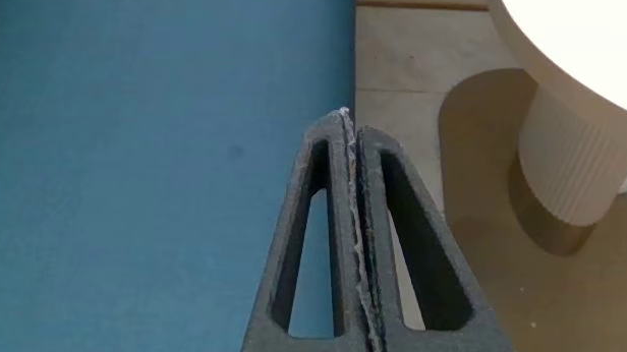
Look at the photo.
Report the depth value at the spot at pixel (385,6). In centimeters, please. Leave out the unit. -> 161.1
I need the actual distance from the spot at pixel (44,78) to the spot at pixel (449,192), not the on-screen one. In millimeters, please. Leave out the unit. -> 737
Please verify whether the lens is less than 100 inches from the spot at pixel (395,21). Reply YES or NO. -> YES
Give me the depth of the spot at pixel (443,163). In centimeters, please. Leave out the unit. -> 127.5
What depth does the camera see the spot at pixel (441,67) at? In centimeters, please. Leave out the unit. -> 146.4
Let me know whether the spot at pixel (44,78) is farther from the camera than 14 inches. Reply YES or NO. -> YES
